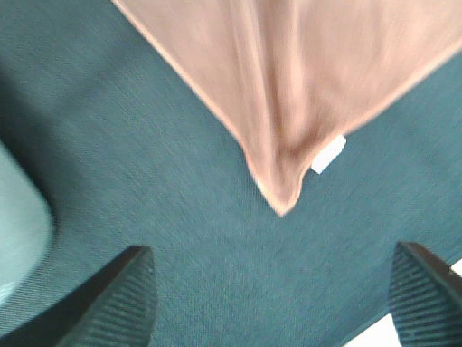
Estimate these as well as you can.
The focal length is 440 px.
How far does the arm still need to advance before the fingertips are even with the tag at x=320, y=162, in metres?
0.232 metres.
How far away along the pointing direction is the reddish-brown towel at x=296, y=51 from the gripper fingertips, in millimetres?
253 millimetres.
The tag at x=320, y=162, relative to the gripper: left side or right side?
Right.
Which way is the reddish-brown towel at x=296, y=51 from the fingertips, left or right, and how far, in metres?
Right 0.023 metres.
